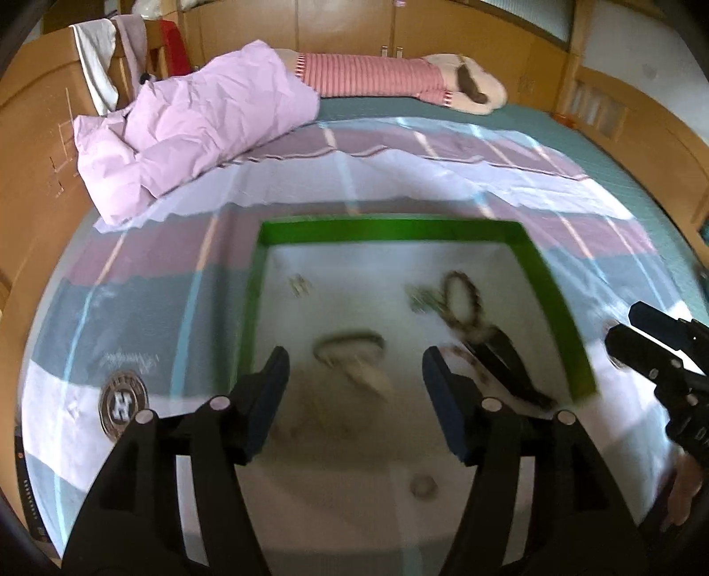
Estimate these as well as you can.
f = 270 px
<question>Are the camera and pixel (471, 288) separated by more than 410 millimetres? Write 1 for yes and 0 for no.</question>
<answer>0</answer>
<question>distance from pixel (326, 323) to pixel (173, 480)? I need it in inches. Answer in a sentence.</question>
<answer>Measured point to point, pixel (326, 323) and pixel (173, 480) are 8.4 inches apart.</answer>
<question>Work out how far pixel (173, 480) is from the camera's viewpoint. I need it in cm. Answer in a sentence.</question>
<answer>In camera coordinates, pixel (173, 480) has a depth of 4.8 centimetres.</answer>
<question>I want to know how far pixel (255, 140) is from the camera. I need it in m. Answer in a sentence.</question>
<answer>The distance between the lens and pixel (255, 140) is 0.468 metres.</answer>
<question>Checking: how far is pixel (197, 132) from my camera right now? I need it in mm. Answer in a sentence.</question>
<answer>The distance from the camera to pixel (197, 132) is 383 millimetres.</answer>
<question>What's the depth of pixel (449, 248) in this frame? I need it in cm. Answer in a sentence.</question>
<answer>From where the picture was taken, pixel (449, 248) is about 28.4 centimetres away.</answer>
